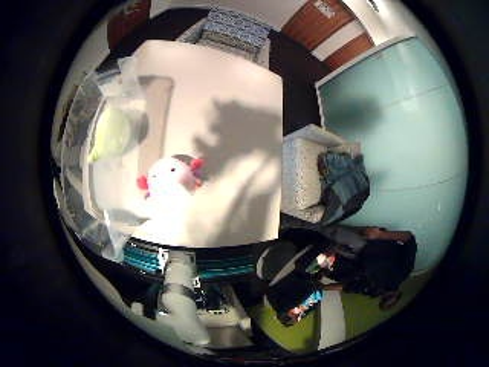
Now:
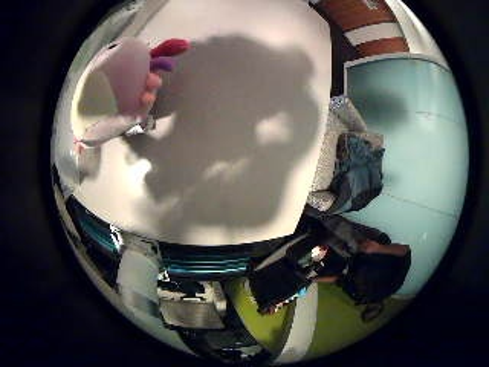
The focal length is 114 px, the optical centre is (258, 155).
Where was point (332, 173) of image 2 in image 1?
[319, 189]
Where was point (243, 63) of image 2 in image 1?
[226, 155]
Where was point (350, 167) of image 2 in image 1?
[334, 179]
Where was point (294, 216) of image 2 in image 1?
[273, 225]
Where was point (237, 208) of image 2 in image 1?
[237, 223]
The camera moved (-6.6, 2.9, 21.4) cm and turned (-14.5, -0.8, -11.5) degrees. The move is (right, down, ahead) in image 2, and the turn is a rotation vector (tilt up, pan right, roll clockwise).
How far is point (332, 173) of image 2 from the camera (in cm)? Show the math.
In image 1: (319, 189)
Lens distortion: too large to triangulate
Estimated depth ≈ 88.5 cm
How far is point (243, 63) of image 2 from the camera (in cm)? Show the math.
In image 1: (226, 155)
Lens distortion: too large to triangulate
Estimated depth ≈ 14.7 cm
